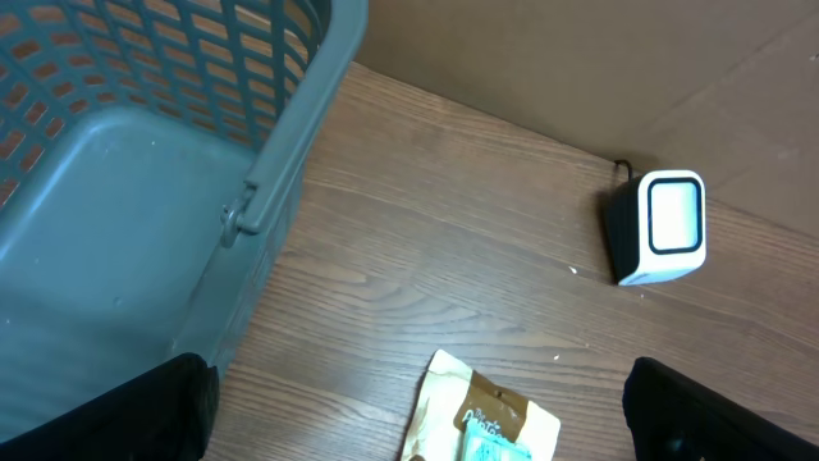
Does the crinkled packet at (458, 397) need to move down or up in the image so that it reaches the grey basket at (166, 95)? Up.
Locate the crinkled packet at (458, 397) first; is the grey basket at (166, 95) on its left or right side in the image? Left.
